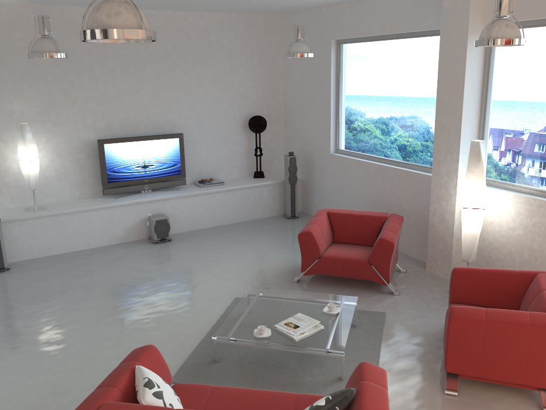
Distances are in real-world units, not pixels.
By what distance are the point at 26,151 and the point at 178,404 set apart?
207 inches

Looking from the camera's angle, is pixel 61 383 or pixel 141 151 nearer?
pixel 61 383

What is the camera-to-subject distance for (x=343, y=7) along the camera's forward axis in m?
7.57

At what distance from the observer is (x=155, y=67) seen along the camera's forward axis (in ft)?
26.8

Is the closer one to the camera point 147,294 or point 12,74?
point 147,294

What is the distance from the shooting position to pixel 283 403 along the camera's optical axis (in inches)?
134

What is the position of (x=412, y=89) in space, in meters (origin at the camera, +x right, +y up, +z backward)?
(1.87, 1.55, -6.78)

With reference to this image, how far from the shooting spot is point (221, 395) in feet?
11.4

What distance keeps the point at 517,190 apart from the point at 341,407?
3.77 metres

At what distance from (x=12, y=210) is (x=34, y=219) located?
0.46 m

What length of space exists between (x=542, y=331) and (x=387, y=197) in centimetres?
374

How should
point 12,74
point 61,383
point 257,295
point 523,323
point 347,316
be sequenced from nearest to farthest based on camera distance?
point 523,323, point 61,383, point 347,316, point 257,295, point 12,74

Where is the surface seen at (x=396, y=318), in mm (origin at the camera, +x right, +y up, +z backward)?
(1296, -1194, -5334)

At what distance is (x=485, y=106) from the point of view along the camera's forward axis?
5.81 m

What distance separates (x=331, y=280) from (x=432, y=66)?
3.00 m

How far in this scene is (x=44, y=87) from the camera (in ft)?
24.4

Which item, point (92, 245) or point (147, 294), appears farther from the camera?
point (92, 245)

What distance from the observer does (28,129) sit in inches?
281

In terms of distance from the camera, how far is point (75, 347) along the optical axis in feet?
16.1

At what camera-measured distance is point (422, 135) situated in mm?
6746

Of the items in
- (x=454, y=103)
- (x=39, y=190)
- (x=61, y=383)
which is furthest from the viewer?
(x=39, y=190)

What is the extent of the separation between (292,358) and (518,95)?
3670mm

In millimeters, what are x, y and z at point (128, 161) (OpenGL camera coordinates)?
(-2282, 692, -8028)
